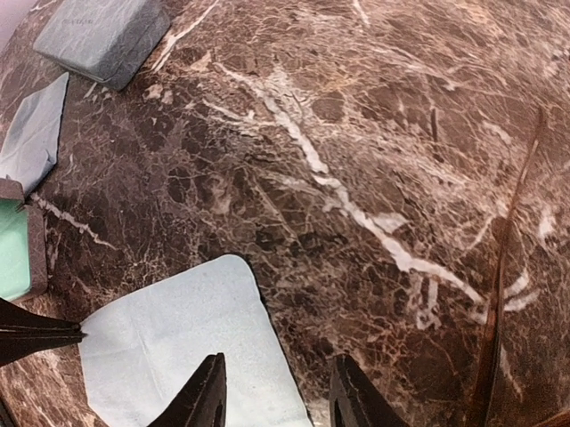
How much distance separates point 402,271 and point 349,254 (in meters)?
0.023

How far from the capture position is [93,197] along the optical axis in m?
0.171

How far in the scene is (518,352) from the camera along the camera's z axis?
92 mm

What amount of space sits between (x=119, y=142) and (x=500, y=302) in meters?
0.220

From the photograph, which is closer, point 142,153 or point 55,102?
point 142,153

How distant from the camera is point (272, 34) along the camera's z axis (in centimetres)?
15.4

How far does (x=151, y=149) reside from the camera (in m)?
0.162

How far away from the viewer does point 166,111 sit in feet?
0.539

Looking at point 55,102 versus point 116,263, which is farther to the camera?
point 55,102

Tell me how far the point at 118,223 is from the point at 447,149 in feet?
0.572

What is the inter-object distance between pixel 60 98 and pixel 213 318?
0.763 feet

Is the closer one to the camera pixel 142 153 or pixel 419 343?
pixel 419 343

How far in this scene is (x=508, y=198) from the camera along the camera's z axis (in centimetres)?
10.5

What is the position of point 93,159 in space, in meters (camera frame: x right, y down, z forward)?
(-0.123, -0.037, 0.178)

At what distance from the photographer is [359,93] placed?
5.22 inches

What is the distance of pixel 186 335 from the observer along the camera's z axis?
0.447ft

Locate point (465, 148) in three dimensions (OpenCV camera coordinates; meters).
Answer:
(0.083, -0.029, 0.114)

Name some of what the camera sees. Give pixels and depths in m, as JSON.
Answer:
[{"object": "thin dark strip", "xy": [492, 342], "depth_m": 0.097}, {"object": "open green-lined case", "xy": [13, 253], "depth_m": 0.193}, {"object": "grey case", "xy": [103, 36], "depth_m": 0.152}]
